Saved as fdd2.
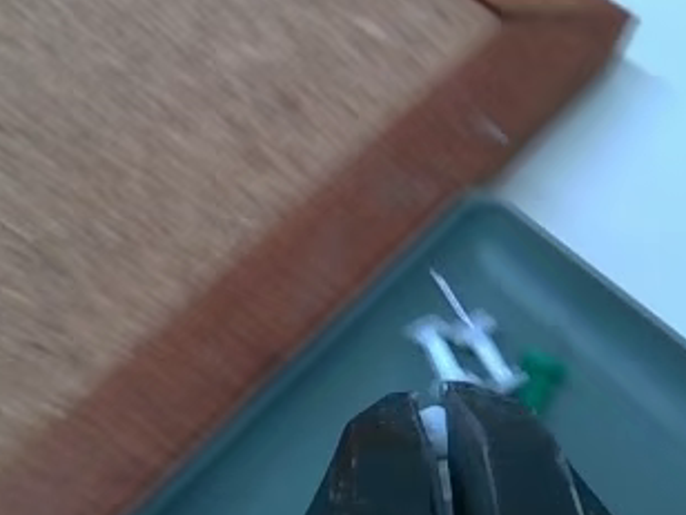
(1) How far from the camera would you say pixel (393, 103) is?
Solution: 16.2 cm
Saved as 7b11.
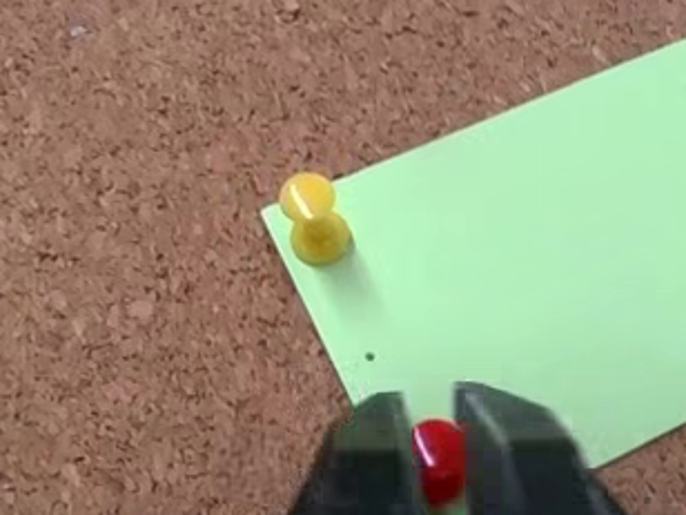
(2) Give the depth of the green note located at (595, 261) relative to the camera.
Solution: 11.9 cm
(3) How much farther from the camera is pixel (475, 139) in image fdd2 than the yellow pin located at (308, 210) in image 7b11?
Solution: 4.8 cm
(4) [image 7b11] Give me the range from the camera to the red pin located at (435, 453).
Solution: 9.6 cm
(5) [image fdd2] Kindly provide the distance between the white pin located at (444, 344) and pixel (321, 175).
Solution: 3.7 cm
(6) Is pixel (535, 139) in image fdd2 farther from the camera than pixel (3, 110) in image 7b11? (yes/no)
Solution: yes
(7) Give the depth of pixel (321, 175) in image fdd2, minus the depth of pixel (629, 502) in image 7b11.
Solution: 4.9 cm
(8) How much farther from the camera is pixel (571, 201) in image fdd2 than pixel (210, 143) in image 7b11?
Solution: 3.0 cm
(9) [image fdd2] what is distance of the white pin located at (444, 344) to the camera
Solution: 13.9 cm
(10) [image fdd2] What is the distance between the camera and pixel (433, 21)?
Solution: 17.3 cm
